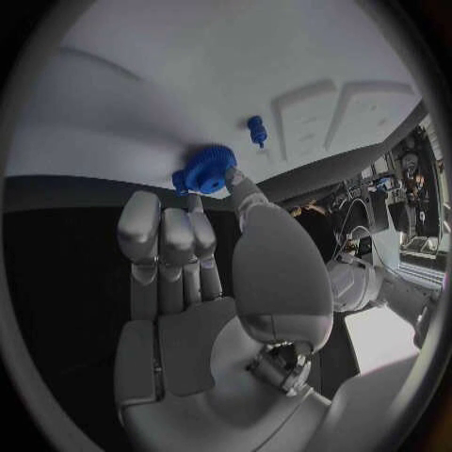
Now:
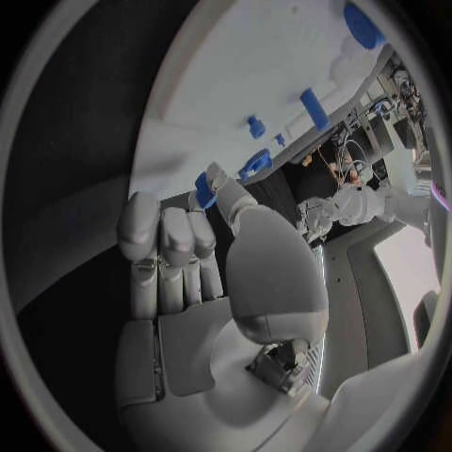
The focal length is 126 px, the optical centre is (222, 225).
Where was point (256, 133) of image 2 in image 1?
moved
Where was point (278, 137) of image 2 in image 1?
[253, 121]
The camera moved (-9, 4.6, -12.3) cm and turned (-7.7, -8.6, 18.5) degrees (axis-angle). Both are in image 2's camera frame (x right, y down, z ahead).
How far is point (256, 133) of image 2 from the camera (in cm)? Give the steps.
Match in image 1: it moved, so can't triangulate
Depth by eye ≈ 9.1 cm
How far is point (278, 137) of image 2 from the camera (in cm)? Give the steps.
Match in image 1: (253, 121)
Lens distortion: too large to triangulate
Depth by eye ≈ 19.7 cm
